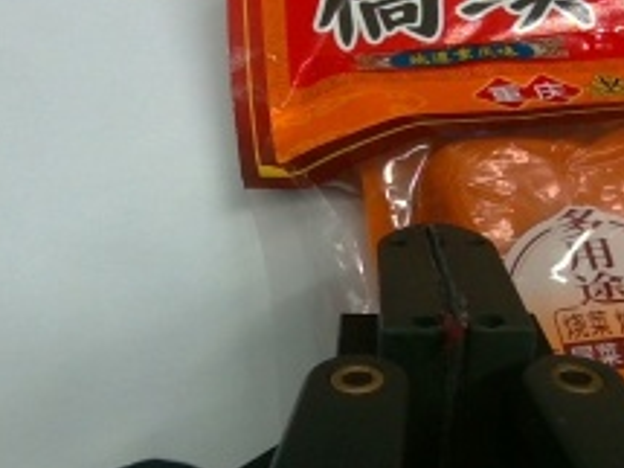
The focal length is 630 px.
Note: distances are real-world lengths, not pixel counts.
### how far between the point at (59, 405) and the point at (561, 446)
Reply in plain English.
Looks like 0.090 meters.

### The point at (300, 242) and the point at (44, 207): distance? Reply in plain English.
Just about 0.057 meters.

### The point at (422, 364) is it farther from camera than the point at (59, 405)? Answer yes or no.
No

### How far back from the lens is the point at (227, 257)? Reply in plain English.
0.129 meters, roughly.

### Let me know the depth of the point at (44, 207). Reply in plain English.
Roughly 0.138 meters.

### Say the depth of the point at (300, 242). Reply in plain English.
0.119 meters from the camera.

